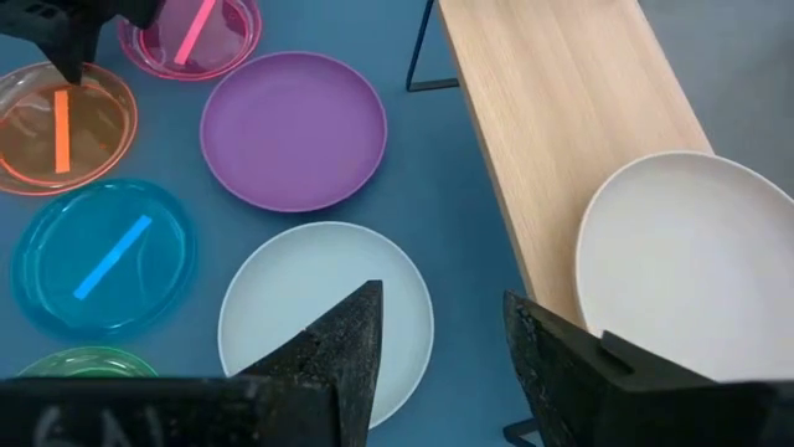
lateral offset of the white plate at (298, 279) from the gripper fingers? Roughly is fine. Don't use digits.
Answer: left by one hundred eleven millimetres
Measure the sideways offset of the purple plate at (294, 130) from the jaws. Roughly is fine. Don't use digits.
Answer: left by one hundred twenty-seven millimetres
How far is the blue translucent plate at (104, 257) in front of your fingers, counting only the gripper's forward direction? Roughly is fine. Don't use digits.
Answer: two hundred fifty-two millimetres
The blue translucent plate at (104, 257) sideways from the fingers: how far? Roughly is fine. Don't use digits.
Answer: left by two hundred ninety-five millimetres
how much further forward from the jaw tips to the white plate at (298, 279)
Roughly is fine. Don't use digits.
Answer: two hundred sixty millimetres
